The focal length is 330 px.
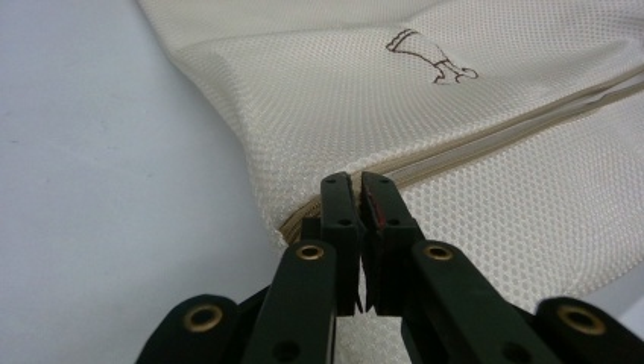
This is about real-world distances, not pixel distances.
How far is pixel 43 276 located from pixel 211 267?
77mm

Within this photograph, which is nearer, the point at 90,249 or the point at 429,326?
the point at 429,326

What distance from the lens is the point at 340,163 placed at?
16.2cm

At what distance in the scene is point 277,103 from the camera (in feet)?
0.658

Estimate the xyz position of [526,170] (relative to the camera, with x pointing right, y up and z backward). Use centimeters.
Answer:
(12.4, 0.7, -20.0)

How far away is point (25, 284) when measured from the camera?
15.4 cm

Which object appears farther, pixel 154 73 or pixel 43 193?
pixel 154 73

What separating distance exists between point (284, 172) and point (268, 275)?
62mm

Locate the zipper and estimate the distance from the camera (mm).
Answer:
(486, 129), 200 mm

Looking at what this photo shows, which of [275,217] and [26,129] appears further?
[26,129]

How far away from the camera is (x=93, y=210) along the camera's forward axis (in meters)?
0.180

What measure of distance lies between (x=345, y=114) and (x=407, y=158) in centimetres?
5.2

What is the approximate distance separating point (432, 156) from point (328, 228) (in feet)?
0.390

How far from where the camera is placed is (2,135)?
0.638 feet

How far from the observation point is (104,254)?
0.168m

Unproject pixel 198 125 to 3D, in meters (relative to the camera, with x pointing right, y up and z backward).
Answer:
(-0.086, 0.040, -0.228)

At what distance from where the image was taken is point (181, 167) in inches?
8.12

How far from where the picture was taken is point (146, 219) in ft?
0.600
